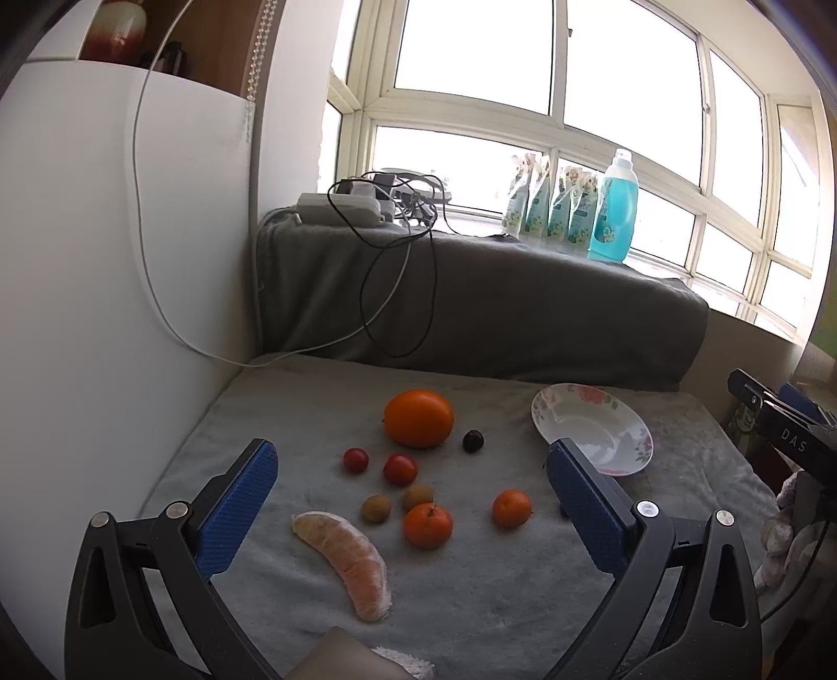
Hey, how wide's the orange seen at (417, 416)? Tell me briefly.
Around 7.5cm across.
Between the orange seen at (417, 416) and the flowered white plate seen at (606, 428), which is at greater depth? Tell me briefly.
I'd go with the flowered white plate.
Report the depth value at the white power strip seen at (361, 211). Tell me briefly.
It's 42.5cm away.
